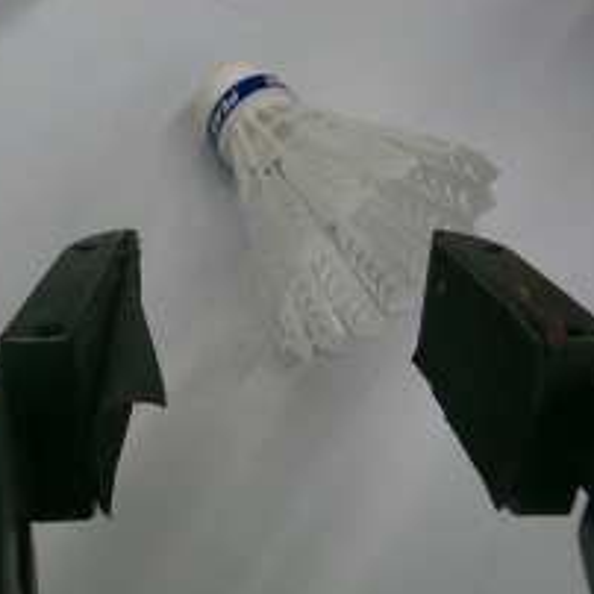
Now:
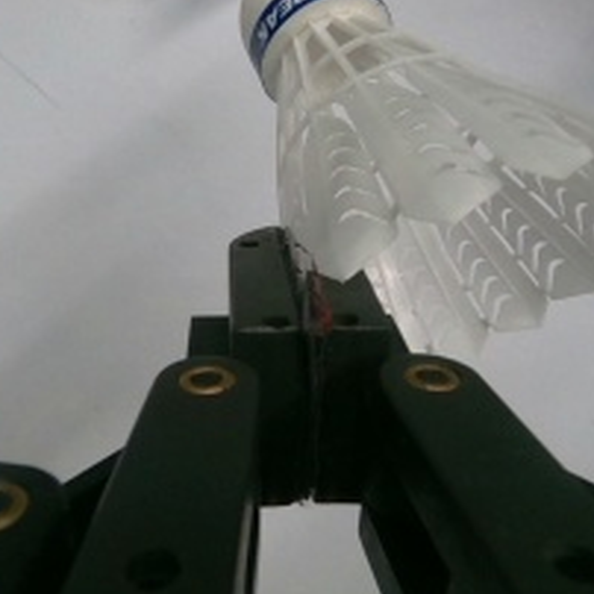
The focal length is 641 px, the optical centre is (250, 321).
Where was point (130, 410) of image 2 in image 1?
out of view
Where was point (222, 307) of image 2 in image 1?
hidden
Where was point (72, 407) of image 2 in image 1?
out of view
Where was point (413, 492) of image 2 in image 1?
on the gripper
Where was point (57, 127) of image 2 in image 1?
out of view
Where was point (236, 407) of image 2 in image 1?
on the gripper
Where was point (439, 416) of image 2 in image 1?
on the gripper
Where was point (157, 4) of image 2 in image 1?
out of view
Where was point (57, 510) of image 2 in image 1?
on the gripper
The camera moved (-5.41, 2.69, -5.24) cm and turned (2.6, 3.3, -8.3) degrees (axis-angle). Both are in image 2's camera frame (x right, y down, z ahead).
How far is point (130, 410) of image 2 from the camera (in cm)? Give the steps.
Same point in image 1: out of view, so can't triangulate
Depth ≈ 19.2 cm
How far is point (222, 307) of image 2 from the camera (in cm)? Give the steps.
Same point in image 1: hidden, so can't triangulate
Depth ≈ 20.8 cm
